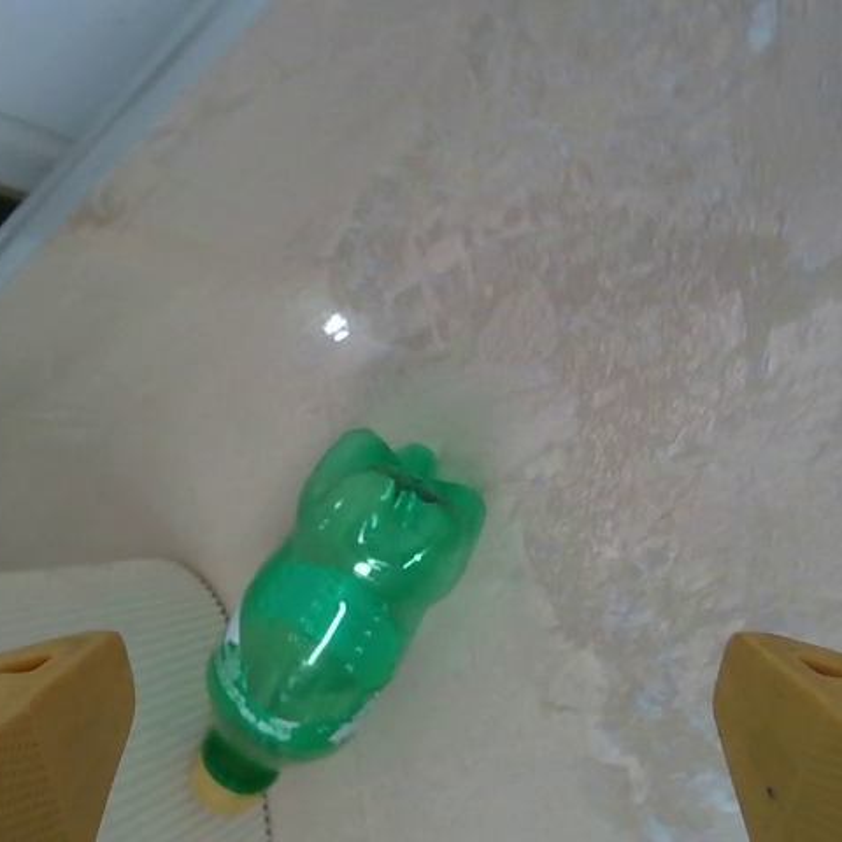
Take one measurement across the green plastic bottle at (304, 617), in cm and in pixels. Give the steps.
True size ≈ 5.8 cm
Edge pixels: (250, 588), (396, 668)
Size in the image = √((396 - 250)² + (668 - 588)²) = 166 px
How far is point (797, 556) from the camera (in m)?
0.20
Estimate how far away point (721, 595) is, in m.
0.21
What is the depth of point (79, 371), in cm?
39.4
